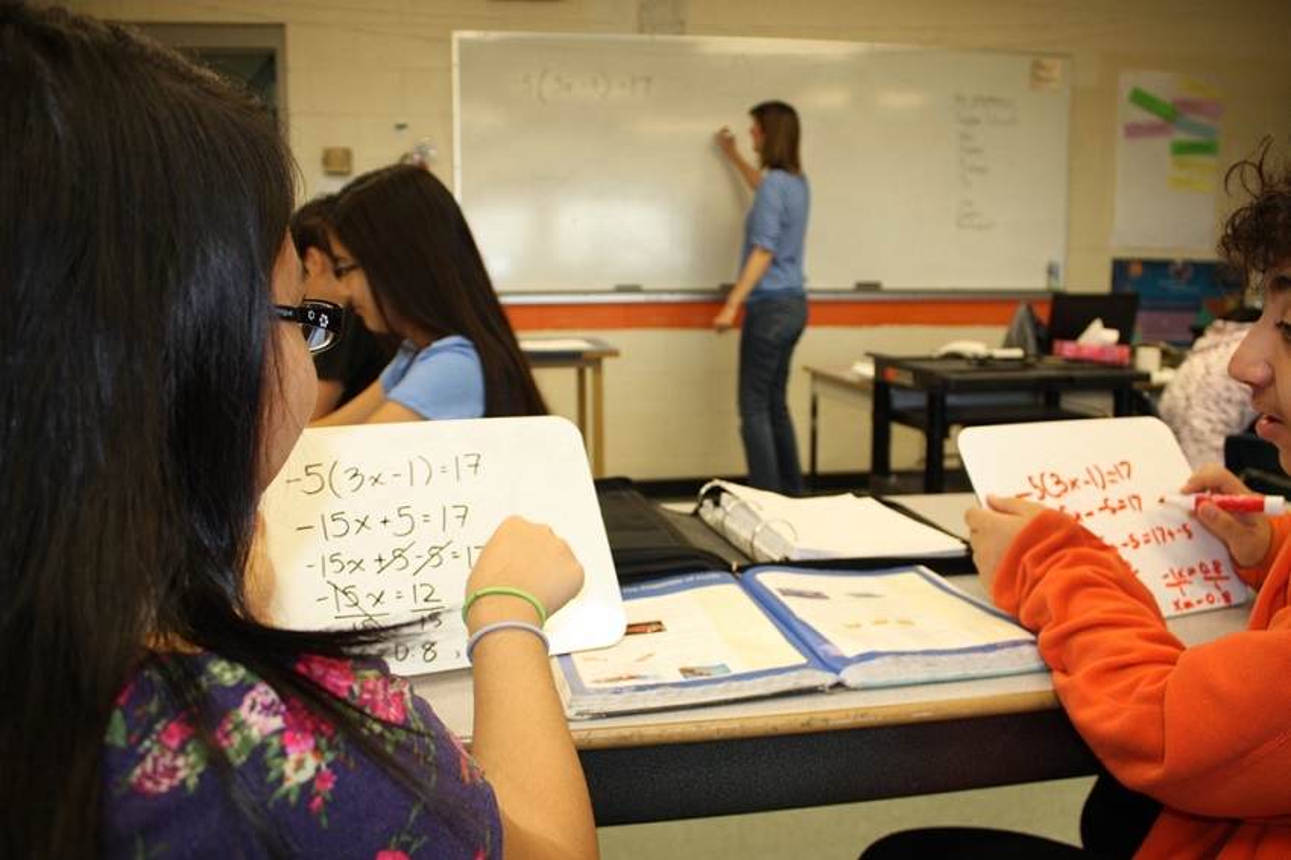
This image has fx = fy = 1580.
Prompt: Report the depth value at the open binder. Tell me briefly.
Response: I'd estimate 1.736 m.

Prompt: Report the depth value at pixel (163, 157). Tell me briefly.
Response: I'd estimate 0.919 m.

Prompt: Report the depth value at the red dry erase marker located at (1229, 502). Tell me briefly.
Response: I'd estimate 1.556 m.

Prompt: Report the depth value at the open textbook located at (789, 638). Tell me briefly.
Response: I'd estimate 1.411 m.

